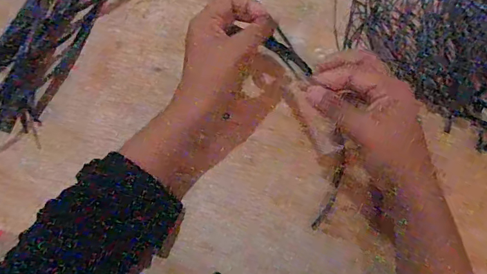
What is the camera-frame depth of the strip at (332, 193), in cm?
40.7
